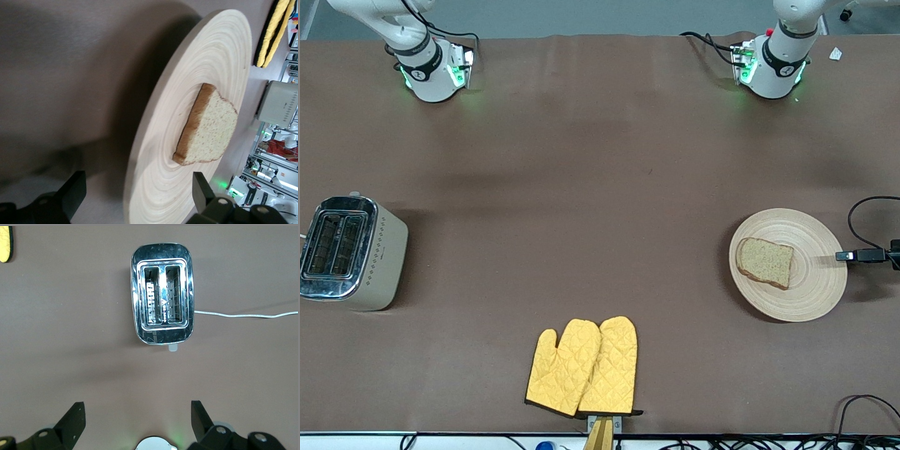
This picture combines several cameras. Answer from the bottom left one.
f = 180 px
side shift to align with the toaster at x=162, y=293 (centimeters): 4.5 right
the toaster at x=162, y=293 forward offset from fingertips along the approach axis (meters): 0.299
